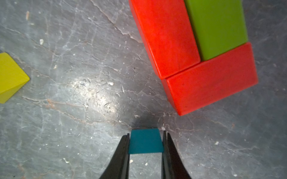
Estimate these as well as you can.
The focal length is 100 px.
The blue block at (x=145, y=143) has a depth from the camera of 8.8 centimeters.
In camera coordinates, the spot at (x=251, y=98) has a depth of 10.6 centimeters.
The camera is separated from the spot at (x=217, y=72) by 7.0 centimeters.
